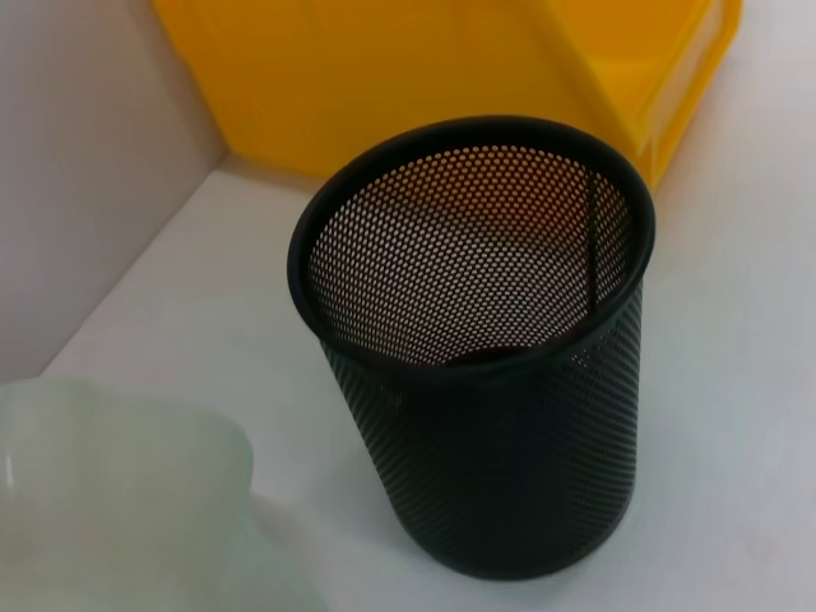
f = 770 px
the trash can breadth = 0.077 meters
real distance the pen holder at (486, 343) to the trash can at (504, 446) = 0.094 meters
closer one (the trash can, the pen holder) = the trash can
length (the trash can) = 0.127 meters
